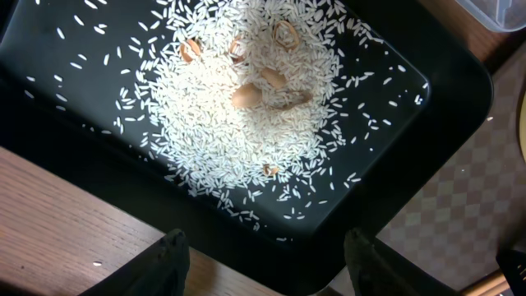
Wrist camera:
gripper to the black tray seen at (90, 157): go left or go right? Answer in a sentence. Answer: The side of the gripper that the black tray seen at (90, 157) is on is the left.
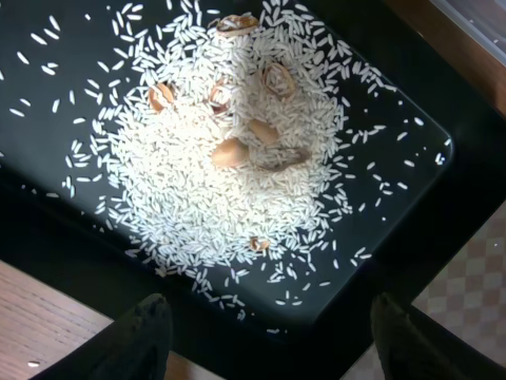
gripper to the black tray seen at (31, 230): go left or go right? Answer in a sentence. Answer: The side of the gripper that the black tray seen at (31, 230) is on is the left.
